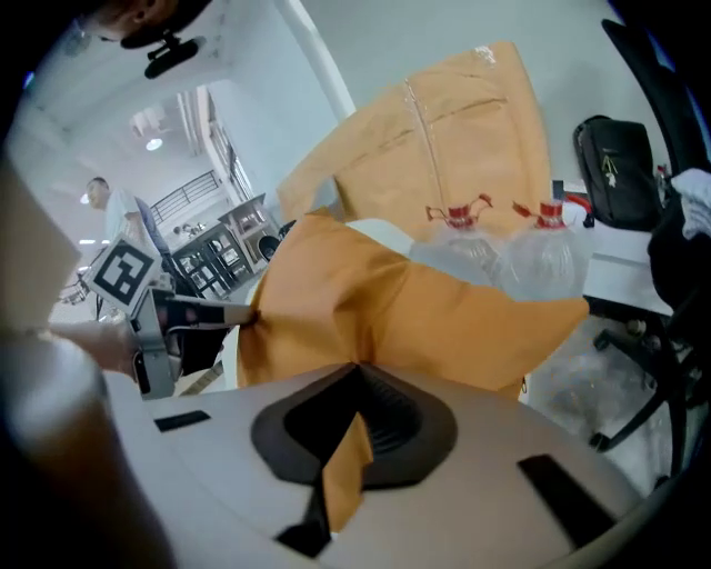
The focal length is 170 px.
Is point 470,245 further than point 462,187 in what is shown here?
No

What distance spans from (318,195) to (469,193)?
92.8cm

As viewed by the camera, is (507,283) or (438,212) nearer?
(507,283)

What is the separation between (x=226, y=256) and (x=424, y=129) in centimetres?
268.6

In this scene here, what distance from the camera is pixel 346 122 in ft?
2.175

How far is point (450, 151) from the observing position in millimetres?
475

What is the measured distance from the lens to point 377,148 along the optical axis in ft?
2.175

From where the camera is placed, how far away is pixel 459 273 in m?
0.344

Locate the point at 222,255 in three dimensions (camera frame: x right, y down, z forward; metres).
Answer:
(-1.894, -0.336, 1.999)

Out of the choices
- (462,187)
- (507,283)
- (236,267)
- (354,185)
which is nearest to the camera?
(507,283)

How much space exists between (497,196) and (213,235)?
9.084ft

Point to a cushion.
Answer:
(333, 300)

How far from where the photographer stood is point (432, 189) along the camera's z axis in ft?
2.016

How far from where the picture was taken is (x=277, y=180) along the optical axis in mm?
1611

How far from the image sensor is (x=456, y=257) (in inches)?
14.13

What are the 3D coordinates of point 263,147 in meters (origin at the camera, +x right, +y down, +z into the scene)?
(-0.989, -1.412, 1.385)

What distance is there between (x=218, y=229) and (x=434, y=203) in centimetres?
246.2

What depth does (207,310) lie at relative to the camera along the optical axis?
147 millimetres
